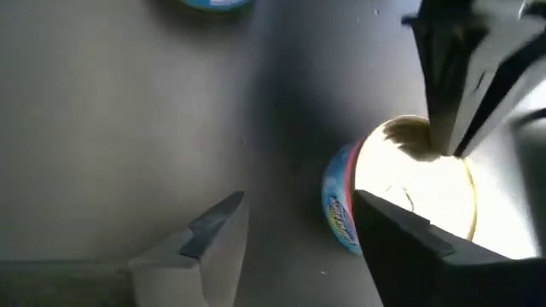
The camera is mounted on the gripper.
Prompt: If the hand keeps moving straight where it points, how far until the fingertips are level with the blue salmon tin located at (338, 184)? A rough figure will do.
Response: 36 millimeters.

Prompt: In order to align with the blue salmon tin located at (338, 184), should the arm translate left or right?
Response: Right.

